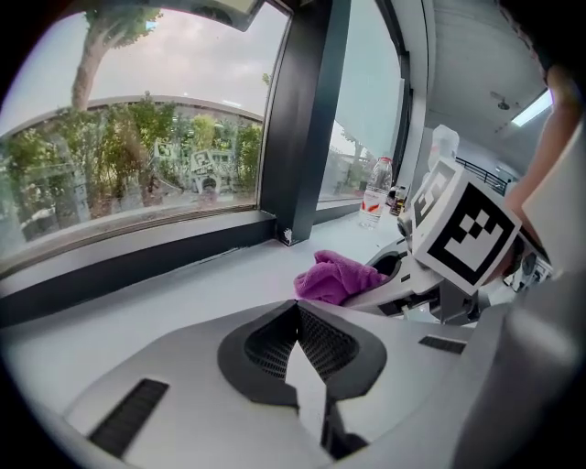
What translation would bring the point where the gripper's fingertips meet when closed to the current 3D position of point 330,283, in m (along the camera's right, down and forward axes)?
(0.035, 0.005, 0.044)

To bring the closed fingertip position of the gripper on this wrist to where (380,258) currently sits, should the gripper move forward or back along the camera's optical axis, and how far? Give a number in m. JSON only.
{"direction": "forward", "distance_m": 0.050}

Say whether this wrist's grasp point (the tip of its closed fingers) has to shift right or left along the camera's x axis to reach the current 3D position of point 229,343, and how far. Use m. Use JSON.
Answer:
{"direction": "left", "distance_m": 0.039}

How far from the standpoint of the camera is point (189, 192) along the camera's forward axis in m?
0.219

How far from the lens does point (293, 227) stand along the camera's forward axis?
275 millimetres

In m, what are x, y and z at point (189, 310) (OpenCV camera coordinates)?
(-0.127, 0.093, 0.131)

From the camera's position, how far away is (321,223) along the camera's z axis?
476 millimetres

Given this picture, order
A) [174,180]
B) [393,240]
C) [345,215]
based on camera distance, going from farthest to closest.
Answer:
1. [345,215]
2. [393,240]
3. [174,180]

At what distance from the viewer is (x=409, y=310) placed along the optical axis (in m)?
0.091

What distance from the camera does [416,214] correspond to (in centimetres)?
9.0

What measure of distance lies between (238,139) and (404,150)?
273.3 cm

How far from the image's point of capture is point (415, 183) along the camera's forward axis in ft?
5.772

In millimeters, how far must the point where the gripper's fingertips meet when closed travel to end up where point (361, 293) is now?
71

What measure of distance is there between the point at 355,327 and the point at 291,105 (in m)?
0.325

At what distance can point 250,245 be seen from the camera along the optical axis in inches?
10.58

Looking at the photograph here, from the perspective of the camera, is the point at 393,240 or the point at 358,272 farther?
the point at 393,240

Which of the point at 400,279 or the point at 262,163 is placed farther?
the point at 262,163

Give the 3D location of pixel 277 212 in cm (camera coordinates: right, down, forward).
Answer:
(-3.5, -4.6, 29.0)

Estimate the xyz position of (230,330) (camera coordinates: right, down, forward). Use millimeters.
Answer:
(-35, 52, 62)

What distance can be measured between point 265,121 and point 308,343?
0.377m

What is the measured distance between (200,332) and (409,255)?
0.583 ft

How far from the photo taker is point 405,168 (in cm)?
181.0

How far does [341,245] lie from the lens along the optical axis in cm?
34.9

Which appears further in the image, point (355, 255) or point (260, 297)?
point (355, 255)

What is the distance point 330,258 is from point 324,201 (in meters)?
0.450

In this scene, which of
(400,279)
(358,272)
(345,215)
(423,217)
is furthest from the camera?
(345,215)

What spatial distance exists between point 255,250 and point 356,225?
0.422 metres
